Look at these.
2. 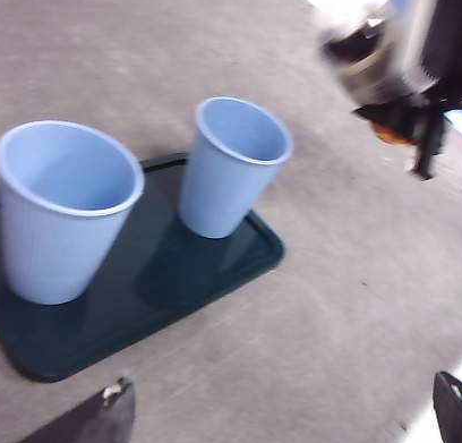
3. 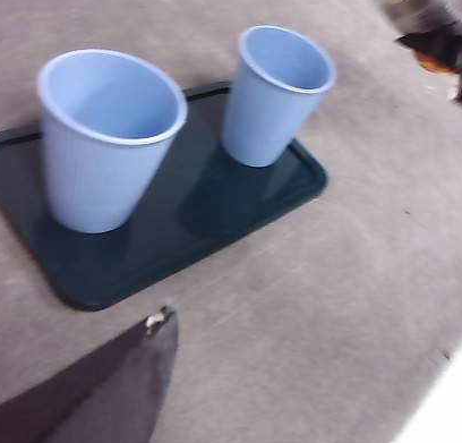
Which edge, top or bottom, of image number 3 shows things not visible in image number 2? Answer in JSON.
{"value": "bottom"}
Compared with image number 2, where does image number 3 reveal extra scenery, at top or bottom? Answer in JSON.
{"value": "bottom"}
